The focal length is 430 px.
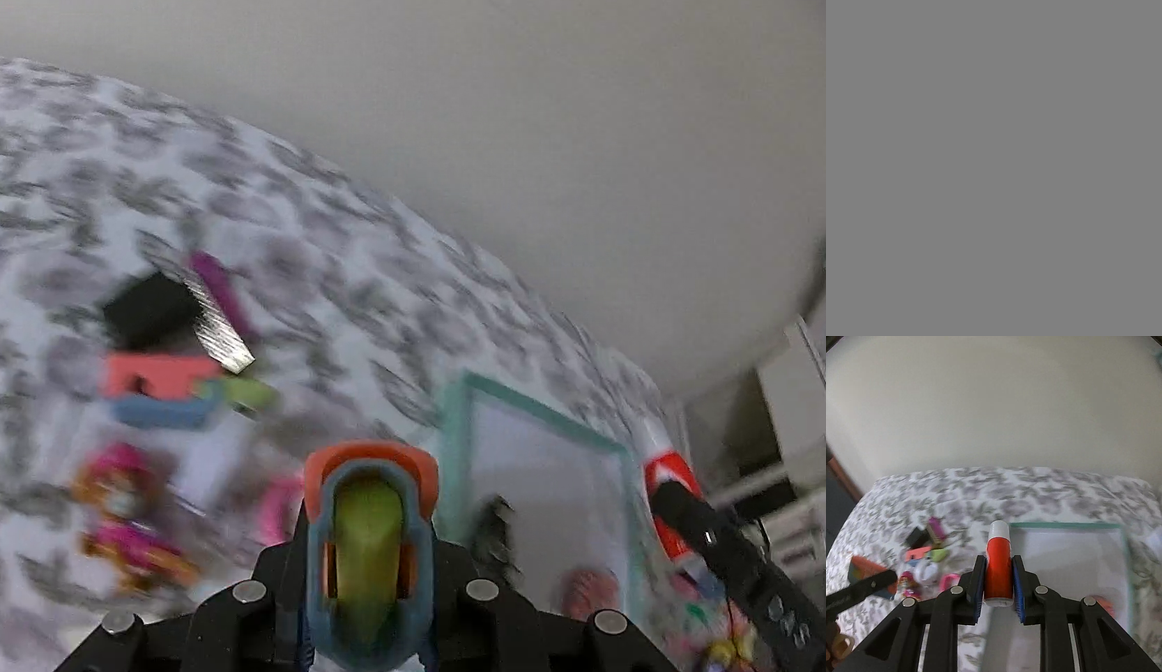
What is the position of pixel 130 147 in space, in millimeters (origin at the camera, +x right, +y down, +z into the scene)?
(-260, -194, 318)

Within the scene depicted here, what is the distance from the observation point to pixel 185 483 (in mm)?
205

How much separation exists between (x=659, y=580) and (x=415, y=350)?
399mm

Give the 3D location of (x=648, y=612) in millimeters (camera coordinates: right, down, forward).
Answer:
(276, 286, 349)

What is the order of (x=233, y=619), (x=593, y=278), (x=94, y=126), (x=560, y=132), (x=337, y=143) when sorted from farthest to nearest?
(x=593, y=278), (x=337, y=143), (x=560, y=132), (x=94, y=126), (x=233, y=619)

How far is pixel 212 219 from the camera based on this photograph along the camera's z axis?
317mm

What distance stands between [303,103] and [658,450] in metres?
0.46

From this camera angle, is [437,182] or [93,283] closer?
[93,283]

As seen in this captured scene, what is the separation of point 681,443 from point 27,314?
81.4cm

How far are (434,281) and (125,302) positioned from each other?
11.18 inches

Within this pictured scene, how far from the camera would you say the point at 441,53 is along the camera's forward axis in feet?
1.24

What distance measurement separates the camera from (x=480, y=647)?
60 millimetres

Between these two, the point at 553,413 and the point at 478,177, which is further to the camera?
the point at 478,177

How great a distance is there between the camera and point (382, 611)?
0.06m

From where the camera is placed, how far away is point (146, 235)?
0.28 metres

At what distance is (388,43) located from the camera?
0.37 metres

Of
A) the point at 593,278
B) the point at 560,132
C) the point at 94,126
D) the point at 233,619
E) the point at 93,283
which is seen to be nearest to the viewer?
the point at 233,619

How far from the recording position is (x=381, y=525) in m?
0.06

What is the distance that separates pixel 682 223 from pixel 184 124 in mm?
584

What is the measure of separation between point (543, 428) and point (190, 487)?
305mm

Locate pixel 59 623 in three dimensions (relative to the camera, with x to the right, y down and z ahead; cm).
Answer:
(-17.6, 13.8, 12.2)

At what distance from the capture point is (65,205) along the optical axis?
25.1 cm
